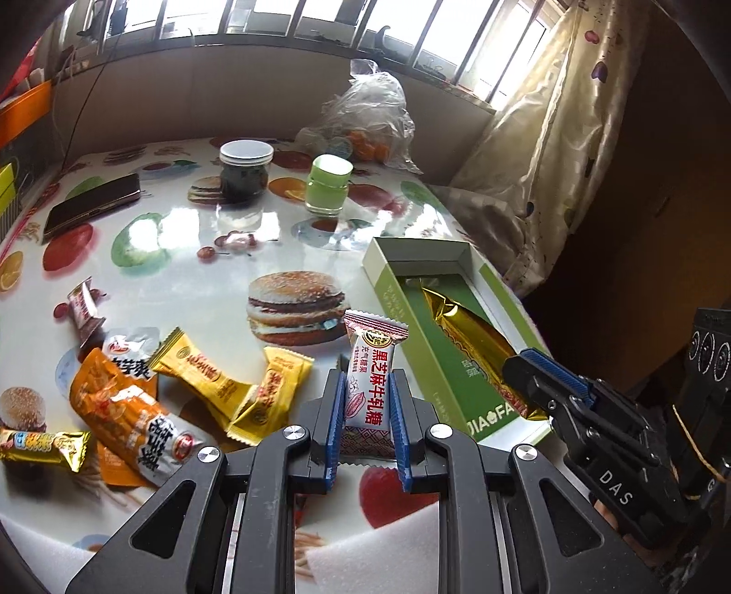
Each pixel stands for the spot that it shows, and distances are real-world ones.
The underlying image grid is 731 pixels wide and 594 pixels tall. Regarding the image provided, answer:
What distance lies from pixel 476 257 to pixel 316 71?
0.487 meters

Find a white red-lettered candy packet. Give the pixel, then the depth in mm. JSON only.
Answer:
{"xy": [369, 383], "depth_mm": 115}

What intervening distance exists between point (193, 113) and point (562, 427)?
2.224ft

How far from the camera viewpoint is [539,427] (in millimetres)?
235

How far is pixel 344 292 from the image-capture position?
0.893 ft

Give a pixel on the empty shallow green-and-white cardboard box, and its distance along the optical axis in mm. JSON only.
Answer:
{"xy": [389, 293], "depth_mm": 259}

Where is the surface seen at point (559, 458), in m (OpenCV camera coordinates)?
(0.210, 0.161, 0.212)

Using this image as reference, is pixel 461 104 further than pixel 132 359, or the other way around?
pixel 461 104

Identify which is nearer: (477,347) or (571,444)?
(571,444)

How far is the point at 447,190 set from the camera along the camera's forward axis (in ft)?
2.251

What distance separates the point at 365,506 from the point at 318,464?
0.421ft

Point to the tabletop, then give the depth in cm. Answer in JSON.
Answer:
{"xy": [183, 283], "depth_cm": 21.7}

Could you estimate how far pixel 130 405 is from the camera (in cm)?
12.9

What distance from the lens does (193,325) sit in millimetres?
199

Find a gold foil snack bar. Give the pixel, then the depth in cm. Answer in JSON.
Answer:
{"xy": [462, 338], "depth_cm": 17.0}

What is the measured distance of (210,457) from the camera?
0.207ft

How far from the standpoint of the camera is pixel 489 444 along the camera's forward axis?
21.1cm

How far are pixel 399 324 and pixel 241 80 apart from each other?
0.568 metres

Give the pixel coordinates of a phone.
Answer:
(92, 204)

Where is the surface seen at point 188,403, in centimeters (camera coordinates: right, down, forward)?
(-12.2, 6.7, 16.1)

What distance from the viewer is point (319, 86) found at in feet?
1.461

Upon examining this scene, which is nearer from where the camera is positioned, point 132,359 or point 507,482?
point 507,482
